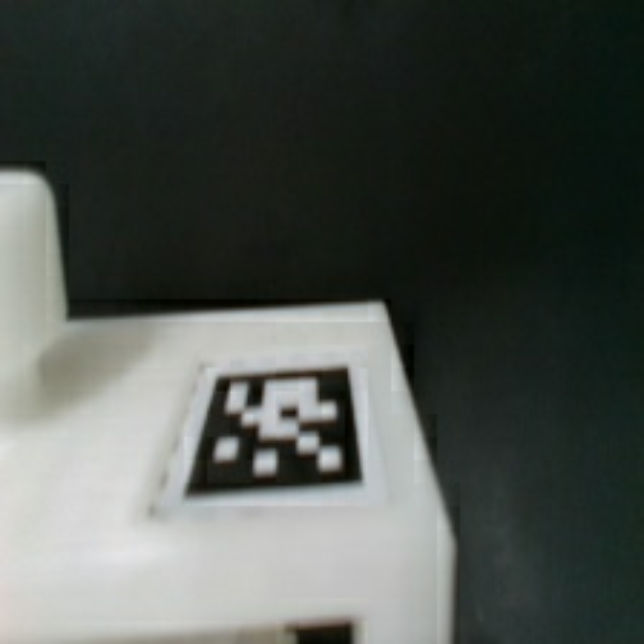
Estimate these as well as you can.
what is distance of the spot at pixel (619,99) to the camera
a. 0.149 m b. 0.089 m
b
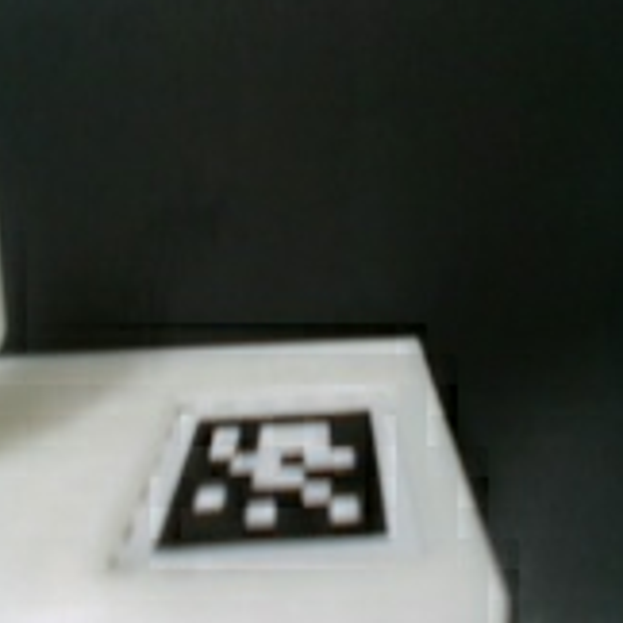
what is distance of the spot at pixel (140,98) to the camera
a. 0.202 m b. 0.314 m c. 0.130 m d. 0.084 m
d
